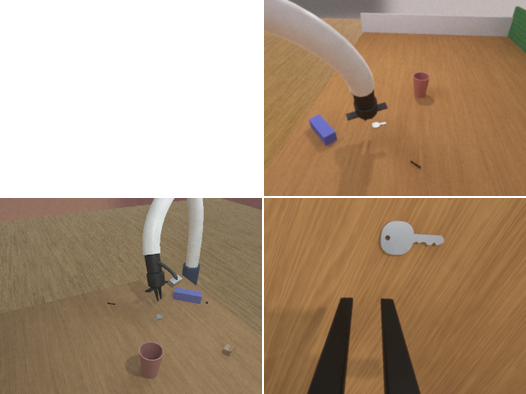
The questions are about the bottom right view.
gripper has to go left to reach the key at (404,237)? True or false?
false
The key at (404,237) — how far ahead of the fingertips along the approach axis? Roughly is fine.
roughly 0.06 meters
